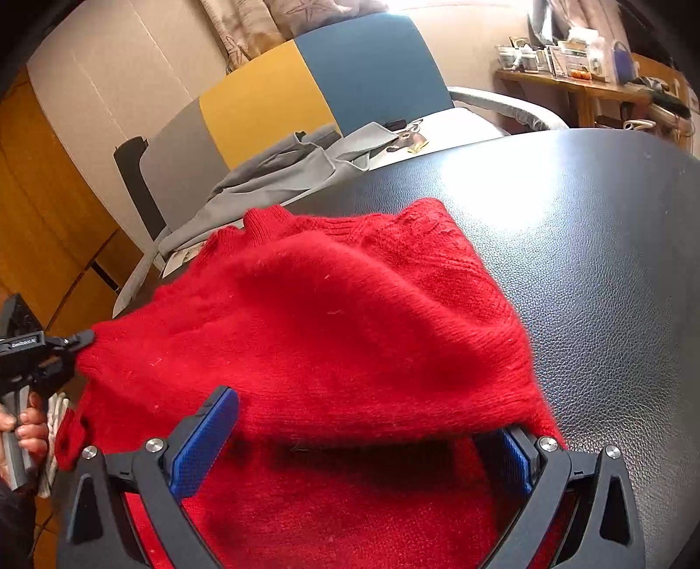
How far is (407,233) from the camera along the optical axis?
0.16 metres

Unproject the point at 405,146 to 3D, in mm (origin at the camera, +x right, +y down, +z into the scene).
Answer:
(131, -376, 536)

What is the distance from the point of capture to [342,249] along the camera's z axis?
0.474ft

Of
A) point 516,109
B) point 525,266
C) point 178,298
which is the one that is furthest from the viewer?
point 516,109

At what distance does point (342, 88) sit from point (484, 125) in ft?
1.39

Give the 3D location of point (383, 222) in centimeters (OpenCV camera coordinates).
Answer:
(2.4, -6.1, 18.3)

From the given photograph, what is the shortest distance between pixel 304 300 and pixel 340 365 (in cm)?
4.7

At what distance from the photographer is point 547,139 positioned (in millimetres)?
231

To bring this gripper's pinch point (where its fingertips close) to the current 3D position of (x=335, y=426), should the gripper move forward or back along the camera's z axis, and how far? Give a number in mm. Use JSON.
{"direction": "back", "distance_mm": 33}

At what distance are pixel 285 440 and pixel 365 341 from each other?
5.6cm

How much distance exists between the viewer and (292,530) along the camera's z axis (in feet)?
0.30

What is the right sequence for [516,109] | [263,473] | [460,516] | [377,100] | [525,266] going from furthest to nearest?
[377,100]
[516,109]
[525,266]
[263,473]
[460,516]

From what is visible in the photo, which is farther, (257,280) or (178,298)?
(178,298)

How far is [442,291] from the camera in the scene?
0.389 ft

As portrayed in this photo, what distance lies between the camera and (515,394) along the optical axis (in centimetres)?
7.8

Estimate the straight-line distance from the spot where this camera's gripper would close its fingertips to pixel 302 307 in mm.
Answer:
50

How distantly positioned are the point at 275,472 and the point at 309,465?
0.060ft

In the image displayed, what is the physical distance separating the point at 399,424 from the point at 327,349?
0.05 metres

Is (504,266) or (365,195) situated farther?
(365,195)

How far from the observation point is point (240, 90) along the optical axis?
0.59 m

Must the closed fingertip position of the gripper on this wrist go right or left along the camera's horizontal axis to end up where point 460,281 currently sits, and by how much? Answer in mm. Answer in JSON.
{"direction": "right", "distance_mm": 50}

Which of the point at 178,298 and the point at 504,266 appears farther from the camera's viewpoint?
the point at 178,298

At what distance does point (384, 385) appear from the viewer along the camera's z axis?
0.10 meters

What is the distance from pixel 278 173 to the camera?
65.5 centimetres

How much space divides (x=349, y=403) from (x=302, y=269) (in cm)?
8.0

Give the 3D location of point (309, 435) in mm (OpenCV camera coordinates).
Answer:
(-16, 51, 99)

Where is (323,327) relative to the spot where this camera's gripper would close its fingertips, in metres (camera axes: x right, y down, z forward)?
(-0.014, -0.027, 0.005)
